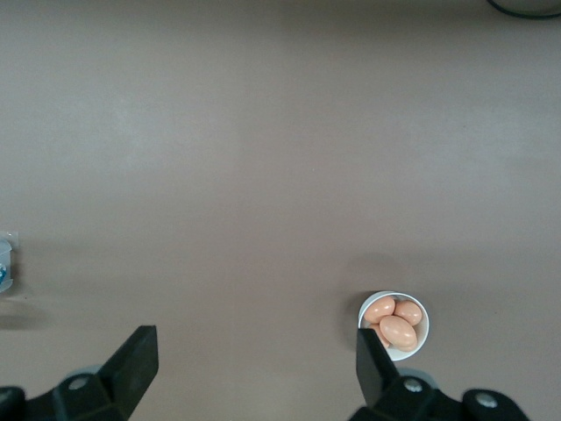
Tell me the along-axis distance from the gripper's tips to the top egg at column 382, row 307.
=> Approximately 0.383 metres
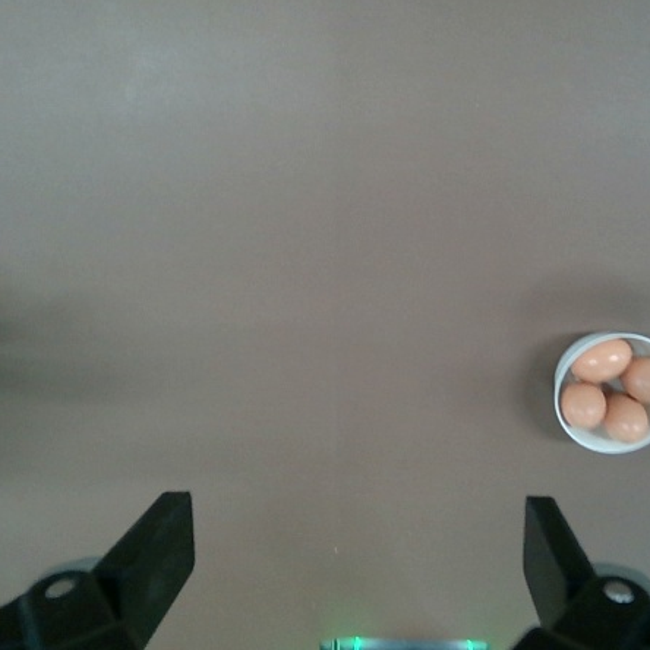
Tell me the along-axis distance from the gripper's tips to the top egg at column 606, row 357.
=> Approximately 0.353 metres
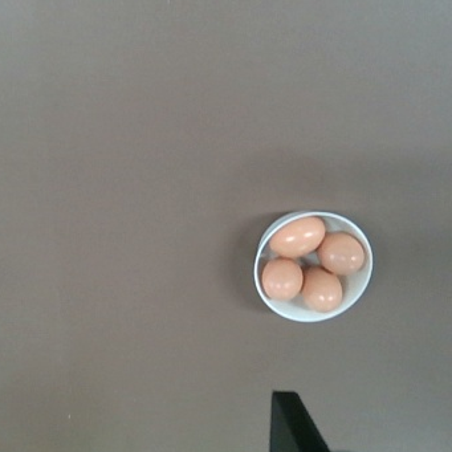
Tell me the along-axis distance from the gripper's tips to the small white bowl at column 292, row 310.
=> Approximately 0.355 metres
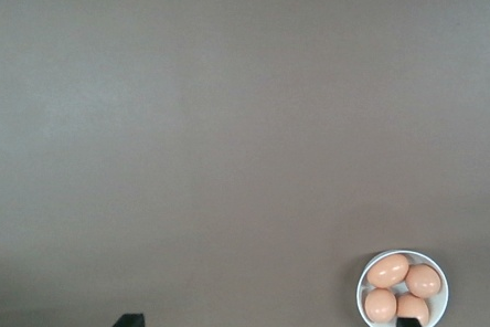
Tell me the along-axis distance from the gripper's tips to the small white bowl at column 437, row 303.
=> Approximately 0.373 metres
